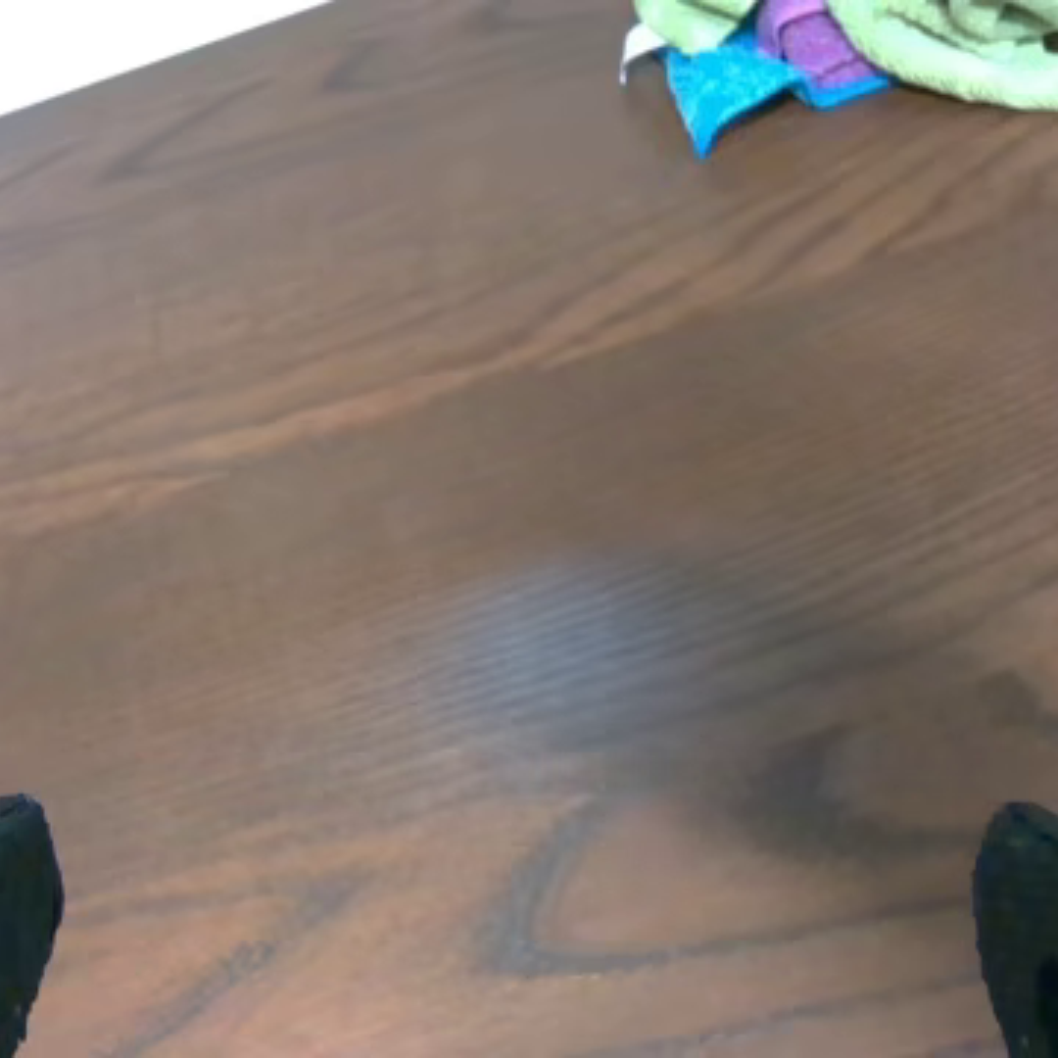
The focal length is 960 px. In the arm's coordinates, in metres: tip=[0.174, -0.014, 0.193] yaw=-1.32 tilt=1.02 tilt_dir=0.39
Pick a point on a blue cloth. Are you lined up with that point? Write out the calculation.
Blue cloth: pixel (730, 77)
Going straight down, the gripper lands at: (662, 1048)
Gap right in the picture: about 0.066 m
Gap up in the picture: about 0.397 m
Picture right, in the arm's axes = (cos(yaw), sin(yaw)) = (cos(-1.32), sin(-1.32)) = (0.248, -0.969)
Picture up, in the arm's axes = (-sin(yaw), cos(yaw)) = (0.969, 0.248)
Move = gap right * picture right + gap up * picture up = 0.066 * (0.248, -0.969) + 0.397 * (0.969, 0.248) = (0.401, 0.035) m
New position = tip + move = (0.174, -0.014) + (0.401, 0.035) = (0.575, 0.021) m
Length of the move = sqrt(0.401^2 + 0.035^2) = 0.403 m
Lined up (within 0.02 m)? 0.403 >= 0.02, so no
